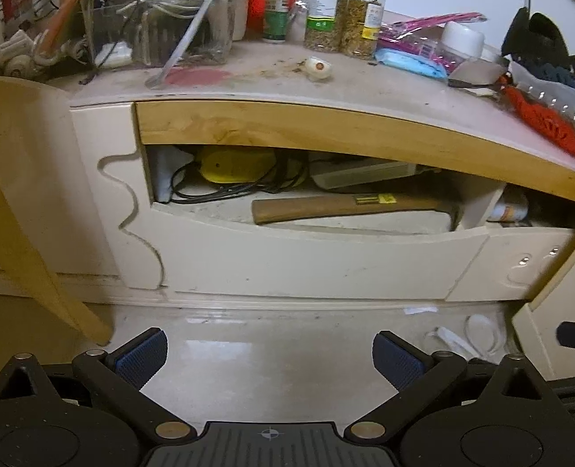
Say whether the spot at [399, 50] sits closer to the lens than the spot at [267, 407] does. nope
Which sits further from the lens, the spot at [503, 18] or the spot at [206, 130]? spot at [503, 18]
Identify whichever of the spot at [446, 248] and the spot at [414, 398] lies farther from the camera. spot at [446, 248]
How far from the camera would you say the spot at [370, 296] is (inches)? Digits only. 19.2
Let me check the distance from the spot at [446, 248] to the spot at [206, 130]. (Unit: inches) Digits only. 13.5
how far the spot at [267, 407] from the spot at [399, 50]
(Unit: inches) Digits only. 23.8
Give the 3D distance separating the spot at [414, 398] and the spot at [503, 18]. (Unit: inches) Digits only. 33.5
